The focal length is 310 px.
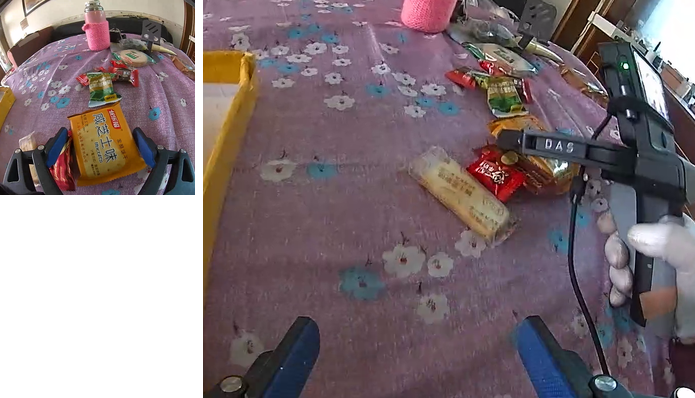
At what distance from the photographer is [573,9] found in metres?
1.38

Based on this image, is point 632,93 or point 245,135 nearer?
point 632,93

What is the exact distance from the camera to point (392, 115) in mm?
267

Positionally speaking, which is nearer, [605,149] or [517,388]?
[517,388]

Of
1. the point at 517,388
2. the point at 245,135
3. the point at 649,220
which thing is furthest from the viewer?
the point at 245,135

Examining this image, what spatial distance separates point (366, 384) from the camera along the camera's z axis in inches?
4.99

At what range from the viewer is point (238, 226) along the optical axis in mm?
152

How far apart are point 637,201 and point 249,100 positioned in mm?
283

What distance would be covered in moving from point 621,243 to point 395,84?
0.25 metres

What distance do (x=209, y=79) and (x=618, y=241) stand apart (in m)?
0.36

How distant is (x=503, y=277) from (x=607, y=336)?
0.10 meters

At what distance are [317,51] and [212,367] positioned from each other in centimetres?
32.2

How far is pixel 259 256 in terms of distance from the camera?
0.15 m

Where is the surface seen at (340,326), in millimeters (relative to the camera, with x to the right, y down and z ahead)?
(-55, 64, 141)

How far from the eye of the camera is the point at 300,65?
0.900 ft

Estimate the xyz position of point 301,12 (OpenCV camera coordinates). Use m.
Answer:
(-0.211, -0.296, 0.375)

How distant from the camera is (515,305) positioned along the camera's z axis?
189 mm

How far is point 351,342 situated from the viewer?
13.8 centimetres

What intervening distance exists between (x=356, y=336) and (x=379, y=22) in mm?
448

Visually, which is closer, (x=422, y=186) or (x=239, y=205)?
(x=239, y=205)

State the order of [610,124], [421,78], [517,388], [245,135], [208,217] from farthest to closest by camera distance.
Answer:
1. [610,124]
2. [421,78]
3. [245,135]
4. [517,388]
5. [208,217]

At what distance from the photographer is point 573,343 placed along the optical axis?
0.608 ft

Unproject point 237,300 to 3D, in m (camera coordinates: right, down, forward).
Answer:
(-0.108, 0.050, 0.127)
